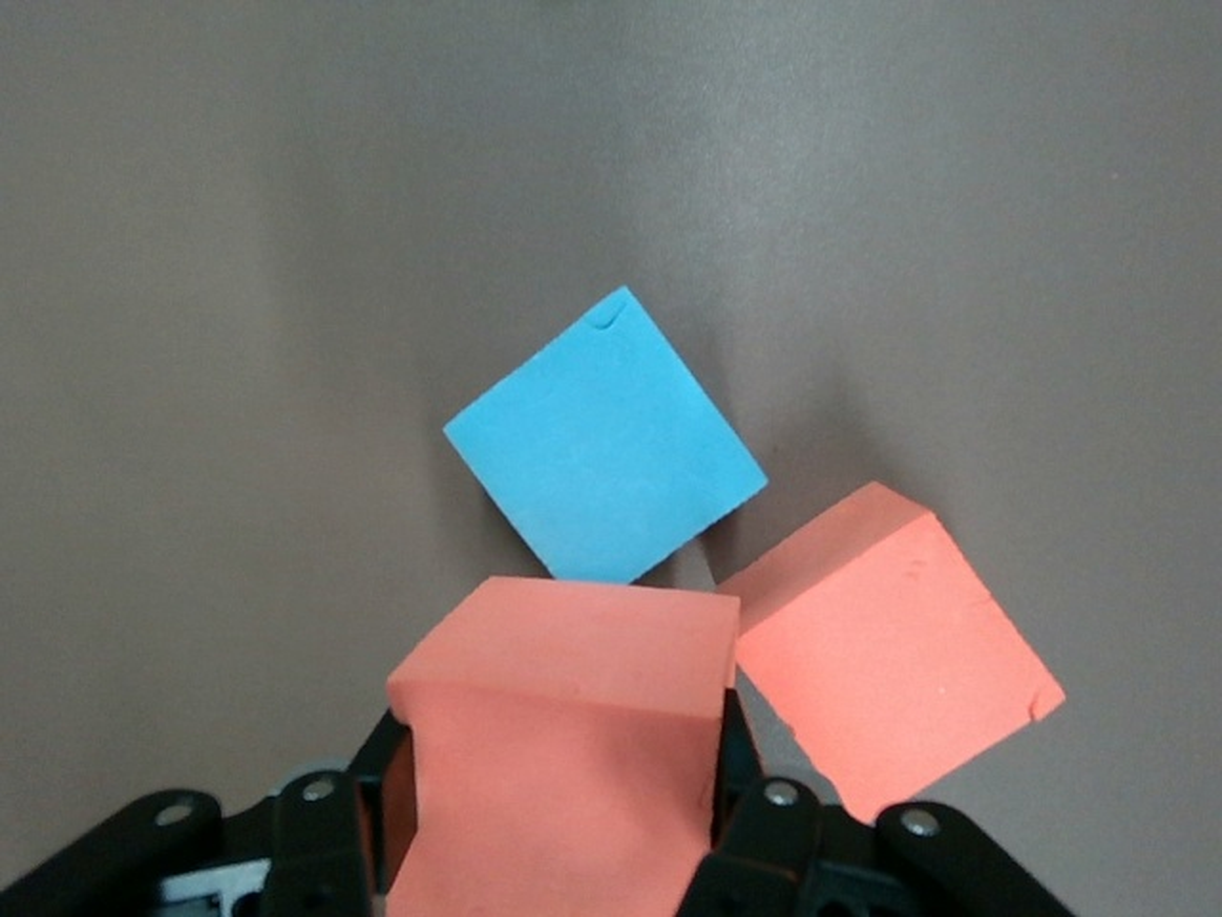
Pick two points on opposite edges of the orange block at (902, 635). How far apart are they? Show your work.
Real size ≈ 5.9 cm
Endpoints: (786, 721), (979, 579)
Size in the image = √((979 − 786)² + (721 − 579)²) = 240 px
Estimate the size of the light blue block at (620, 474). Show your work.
Real size ≈ 6.0 cm
Endpoints: (533, 356), (675, 548)
Size in the image = √((675 − 533)² + (548 − 356)²) = 239 px
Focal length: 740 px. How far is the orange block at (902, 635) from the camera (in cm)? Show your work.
Distance from the camera = focal length × real size ÷ size in the image = 740 × 5.9 ÷ 240 = 18.2 cm
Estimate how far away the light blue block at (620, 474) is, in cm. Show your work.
Distance from the camera = focal length × real size ÷ size in the image = 740 × 6.0 ÷ 239 = 18.6 cm
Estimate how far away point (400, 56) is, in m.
0.240
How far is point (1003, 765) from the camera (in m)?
0.244
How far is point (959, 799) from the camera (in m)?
0.247
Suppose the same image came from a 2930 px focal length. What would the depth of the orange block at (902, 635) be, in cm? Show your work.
Distance from the camera = focal length × real size ÷ size in the image = 2930 × 5.9 ÷ 240 = 72.0 cm
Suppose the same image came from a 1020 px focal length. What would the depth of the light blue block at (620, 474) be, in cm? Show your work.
Distance from the camera = focal length × real size ÷ size in the image = 1020 × 6.0 ÷ 239 = 25.6 cm
